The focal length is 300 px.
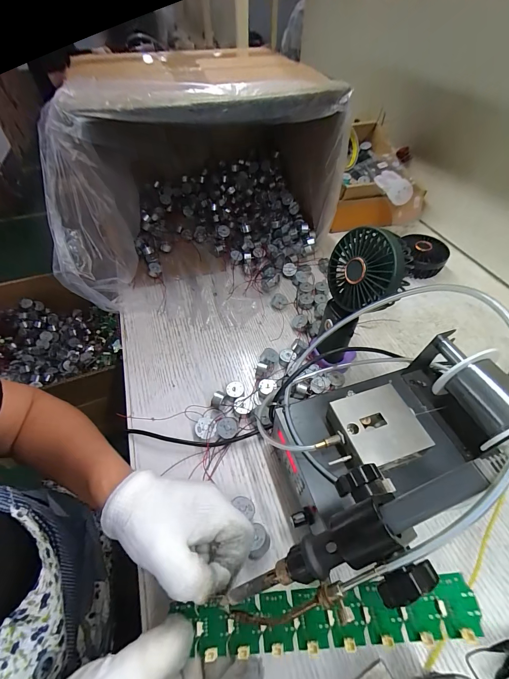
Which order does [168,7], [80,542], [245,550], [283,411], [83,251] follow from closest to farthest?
[245,550] → [283,411] → [80,542] → [83,251] → [168,7]

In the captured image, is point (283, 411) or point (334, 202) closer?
point (283, 411)

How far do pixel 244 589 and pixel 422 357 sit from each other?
0.26m

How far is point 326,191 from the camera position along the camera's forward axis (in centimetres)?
49.2

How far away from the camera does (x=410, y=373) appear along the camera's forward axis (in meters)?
0.32

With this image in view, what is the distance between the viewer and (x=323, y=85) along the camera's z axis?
373mm

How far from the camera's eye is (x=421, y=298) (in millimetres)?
491

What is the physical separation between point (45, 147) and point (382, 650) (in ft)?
1.87

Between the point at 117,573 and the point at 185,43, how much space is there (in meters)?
1.36

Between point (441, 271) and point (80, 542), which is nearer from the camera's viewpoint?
point (80, 542)

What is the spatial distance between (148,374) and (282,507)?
232 millimetres

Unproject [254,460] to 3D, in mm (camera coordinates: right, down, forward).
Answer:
(0, 134, 336)

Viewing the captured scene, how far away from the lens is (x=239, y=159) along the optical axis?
566 millimetres

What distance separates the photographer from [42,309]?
67.0 centimetres

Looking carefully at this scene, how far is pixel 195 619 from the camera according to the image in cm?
20.8

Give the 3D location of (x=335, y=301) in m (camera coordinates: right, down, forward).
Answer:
(0.094, -0.044, 0.352)

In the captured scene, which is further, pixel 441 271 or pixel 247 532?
pixel 441 271

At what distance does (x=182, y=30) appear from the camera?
3.077 feet

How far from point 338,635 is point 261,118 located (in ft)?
1.59

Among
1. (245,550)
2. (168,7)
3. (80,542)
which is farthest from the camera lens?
(168,7)

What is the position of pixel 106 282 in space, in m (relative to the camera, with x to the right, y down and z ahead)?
(-0.216, -0.083, 0.443)

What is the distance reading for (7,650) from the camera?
191 millimetres

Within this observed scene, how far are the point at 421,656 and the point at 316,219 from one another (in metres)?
0.54
